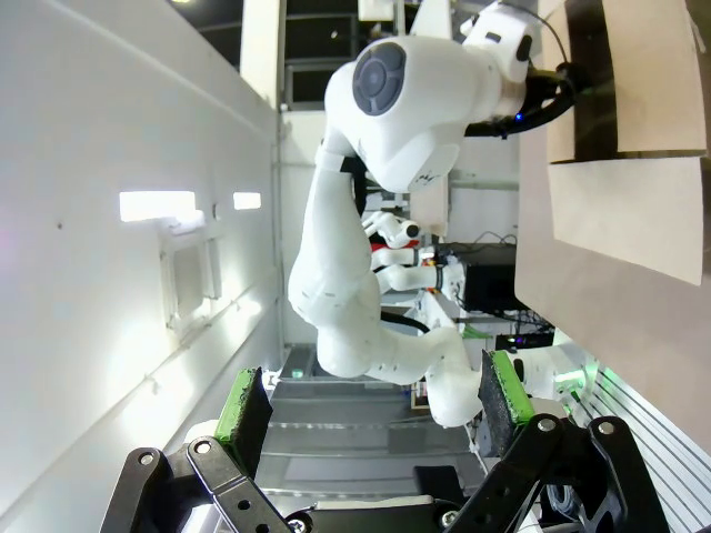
How far back is the spot at pixel column 300, row 138 relative to the spot at pixel column 341, row 468, as seen by the camera?
Answer:
1.03 metres
Work out how much farther the spot at pixel column 438, row 231 lies from the camera than the carton seen at column 633, row 77 does.
Answer:
1.52 metres
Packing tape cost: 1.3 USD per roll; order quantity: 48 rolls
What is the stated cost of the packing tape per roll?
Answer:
1.3 USD per roll
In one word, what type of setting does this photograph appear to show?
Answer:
Laboratory
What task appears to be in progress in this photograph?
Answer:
A white robotic arm appears to be working at an open cardboard box.
Distance from the spot at pixel column 438, row 231 to the carton seen at column 633, row 77?
Answer:
1.52 metres
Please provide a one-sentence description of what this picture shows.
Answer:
A sideways view past a black gripper with green-edged fingertips shows a white robotic arm beside an open cardboard box, with further white robotic equipment in the background.
